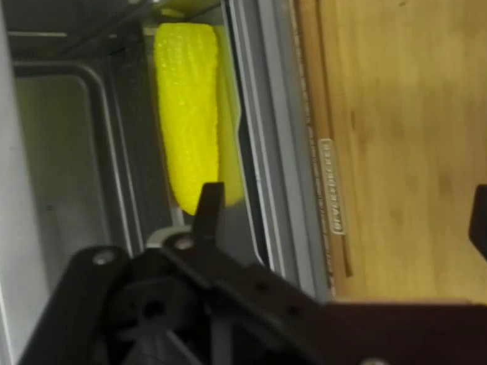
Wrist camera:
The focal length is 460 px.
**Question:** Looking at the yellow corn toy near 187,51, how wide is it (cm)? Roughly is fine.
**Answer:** About 5 centimeters.

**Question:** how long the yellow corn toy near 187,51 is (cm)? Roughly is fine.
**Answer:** About 15 centimeters.

